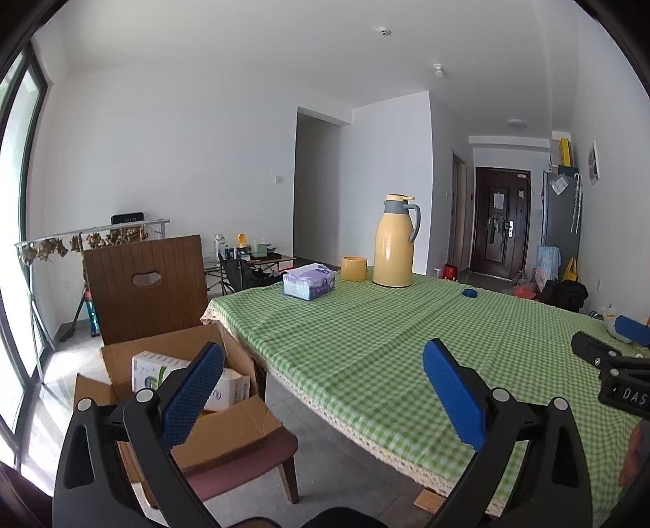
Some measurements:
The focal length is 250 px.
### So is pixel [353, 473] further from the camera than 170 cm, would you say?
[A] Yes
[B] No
[B]

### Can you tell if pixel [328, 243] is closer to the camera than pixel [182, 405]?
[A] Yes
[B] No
[B]

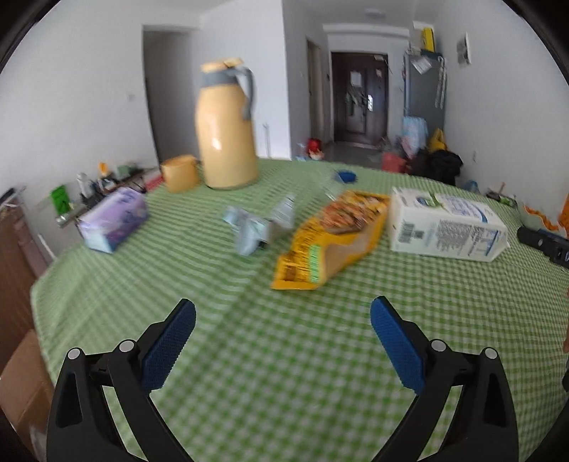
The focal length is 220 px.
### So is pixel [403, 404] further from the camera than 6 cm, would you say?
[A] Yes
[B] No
[A]

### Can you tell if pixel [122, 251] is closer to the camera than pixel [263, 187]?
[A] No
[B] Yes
[B]

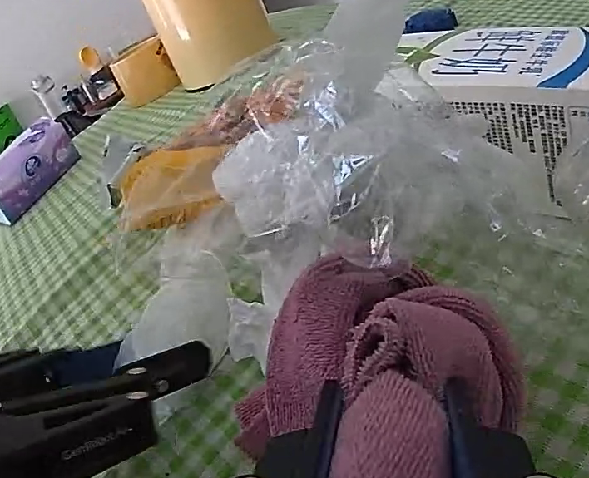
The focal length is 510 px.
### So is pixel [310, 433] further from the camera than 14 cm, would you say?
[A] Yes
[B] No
[B]

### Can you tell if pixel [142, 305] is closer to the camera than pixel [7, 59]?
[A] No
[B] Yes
[B]

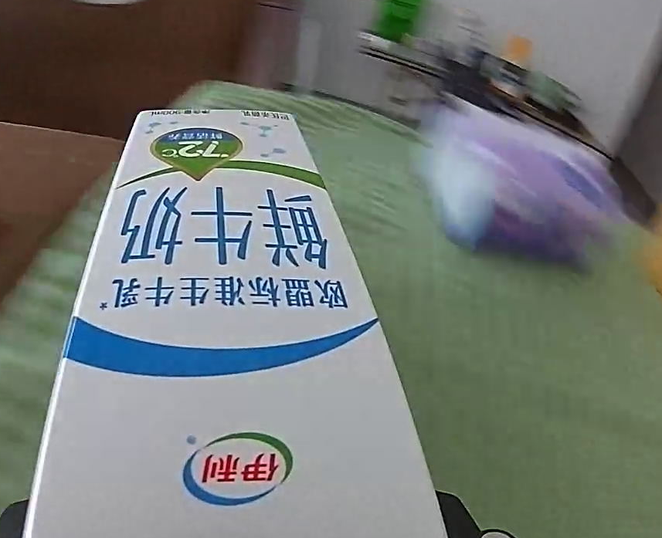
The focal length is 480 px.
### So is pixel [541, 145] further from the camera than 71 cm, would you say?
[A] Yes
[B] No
[B]

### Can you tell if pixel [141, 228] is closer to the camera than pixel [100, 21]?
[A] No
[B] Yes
[B]

